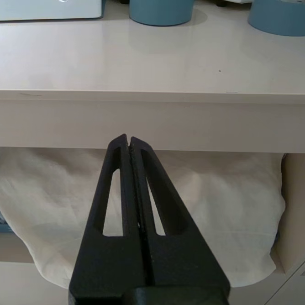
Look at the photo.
The picture puts the white cloth seen at (x=200, y=201) at a depth of 67.4 cm.
Looking at point (x=192, y=77) and point (x=86, y=184), the one further back is point (x=86, y=184).
The depth at point (x=209, y=92) is 38.7 cm.
Point (x=218, y=157) is at a depth of 70.3 cm.
